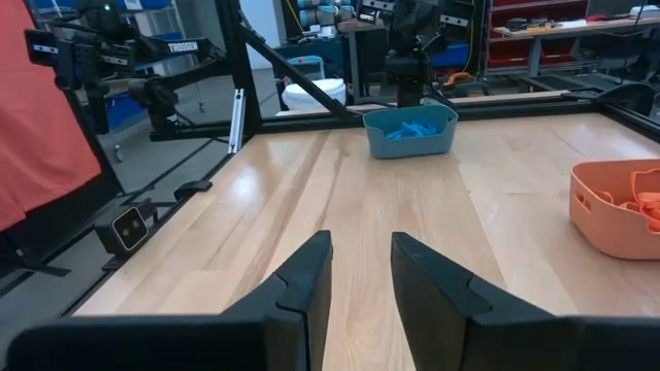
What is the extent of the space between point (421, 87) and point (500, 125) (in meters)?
0.173

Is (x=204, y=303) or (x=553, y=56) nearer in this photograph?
(x=204, y=303)

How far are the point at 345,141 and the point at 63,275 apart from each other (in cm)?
199.0

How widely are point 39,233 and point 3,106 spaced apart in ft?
2.396

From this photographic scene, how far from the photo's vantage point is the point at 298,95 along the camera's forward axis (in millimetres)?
2572

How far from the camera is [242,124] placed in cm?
74.0

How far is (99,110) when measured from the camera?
589 mm

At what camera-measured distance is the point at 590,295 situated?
281mm

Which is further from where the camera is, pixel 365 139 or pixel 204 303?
pixel 365 139

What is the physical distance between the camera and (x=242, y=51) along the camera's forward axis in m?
0.711

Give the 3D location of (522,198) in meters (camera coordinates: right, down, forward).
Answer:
(0.239, 0.014, 0.420)

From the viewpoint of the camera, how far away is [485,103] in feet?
2.390

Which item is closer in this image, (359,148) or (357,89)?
(359,148)

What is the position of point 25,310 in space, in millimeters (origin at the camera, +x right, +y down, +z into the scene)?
(-1487, 597, 1609)

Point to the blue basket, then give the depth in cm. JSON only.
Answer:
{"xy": [409, 144], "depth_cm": 55.5}

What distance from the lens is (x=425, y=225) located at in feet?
1.302

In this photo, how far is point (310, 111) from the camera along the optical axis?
84.3 centimetres

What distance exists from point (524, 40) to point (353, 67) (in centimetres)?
231.4
